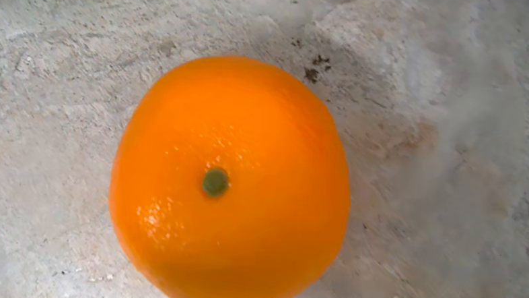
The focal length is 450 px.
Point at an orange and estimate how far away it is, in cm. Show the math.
Location: (229, 181)
Endpoints: (118, 147), (346, 228)
Size in pixels = √((346 - 118)² + (228 - 147)²) = 242 px
Real size ≈ 7.1 cm
Depth = focal length · real size / size in pixels = 450 · 7.1 / 242 = 13.2 cm
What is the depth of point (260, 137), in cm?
12.4
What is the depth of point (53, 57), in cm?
19.8
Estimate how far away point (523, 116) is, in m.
0.17
